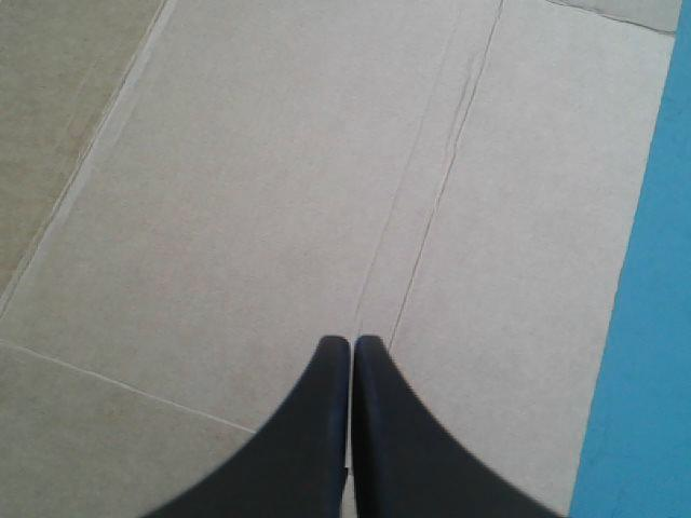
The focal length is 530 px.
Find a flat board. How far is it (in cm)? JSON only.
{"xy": [270, 162], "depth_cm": 28.7}
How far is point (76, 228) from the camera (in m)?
0.28
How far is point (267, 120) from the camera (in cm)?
29.4
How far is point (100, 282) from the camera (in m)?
0.27
